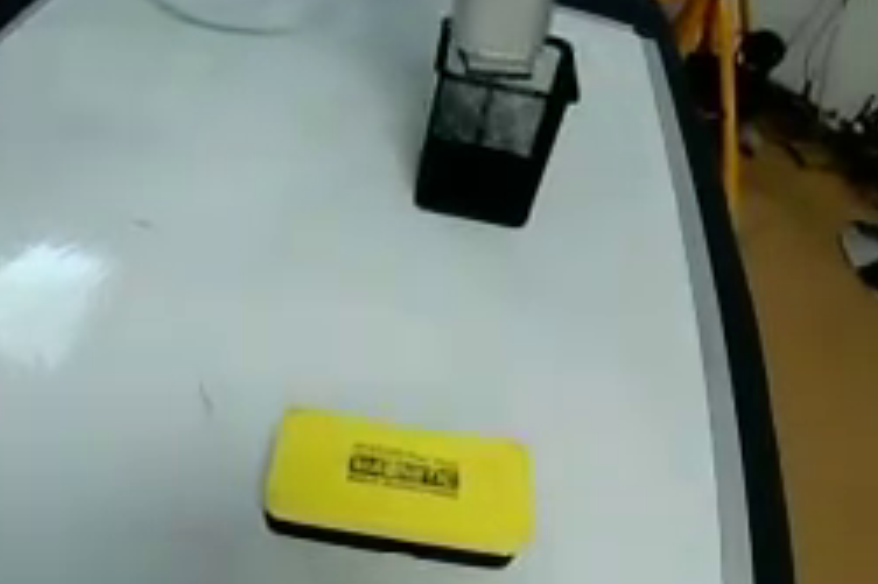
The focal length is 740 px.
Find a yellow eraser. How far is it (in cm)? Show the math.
Pixel: (362, 480)
Edges: (269, 468), (528, 508)
Size in pixels = sqrt((528 - 269)^2 + (508 - 468)^2) = 262 px
Real size ≈ 10.8 cm
Depth = focal length * real size / size in pixels = 740 * 10.8 / 262 = 30.5 cm
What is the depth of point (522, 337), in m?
0.390
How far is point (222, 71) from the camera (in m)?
0.506
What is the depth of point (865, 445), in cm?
144.9
